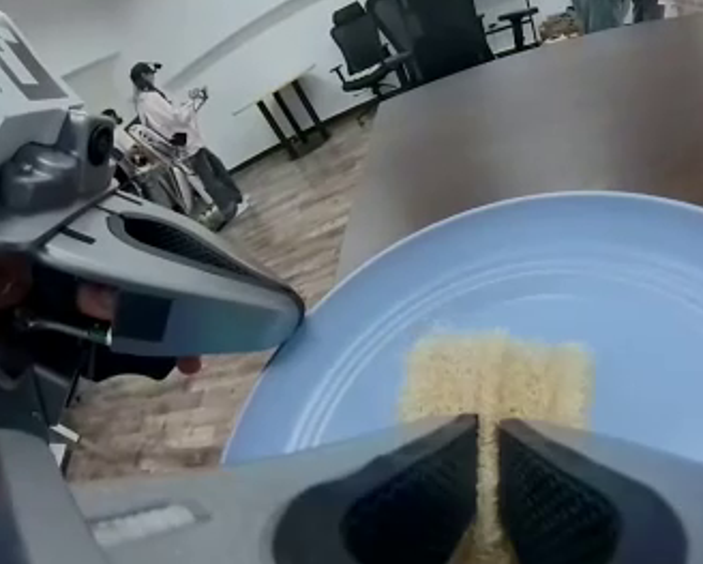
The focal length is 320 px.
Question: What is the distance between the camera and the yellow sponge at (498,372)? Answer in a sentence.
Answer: It's about 10.8 cm away.

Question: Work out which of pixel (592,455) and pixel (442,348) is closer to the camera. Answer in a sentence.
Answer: Pixel (592,455) is closer to the camera.

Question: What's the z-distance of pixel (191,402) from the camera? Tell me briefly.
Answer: 180.3 cm.

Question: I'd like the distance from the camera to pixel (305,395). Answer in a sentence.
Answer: It's about 16.0 cm away.

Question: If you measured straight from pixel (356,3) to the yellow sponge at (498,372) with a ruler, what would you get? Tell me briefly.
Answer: Close to 396.1 cm.

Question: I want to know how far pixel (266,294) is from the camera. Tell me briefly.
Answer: 14.4 cm.

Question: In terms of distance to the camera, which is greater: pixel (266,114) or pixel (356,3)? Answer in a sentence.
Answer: The more distant is pixel (266,114).

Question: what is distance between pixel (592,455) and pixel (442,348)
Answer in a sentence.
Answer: I'd say 6.9 cm.

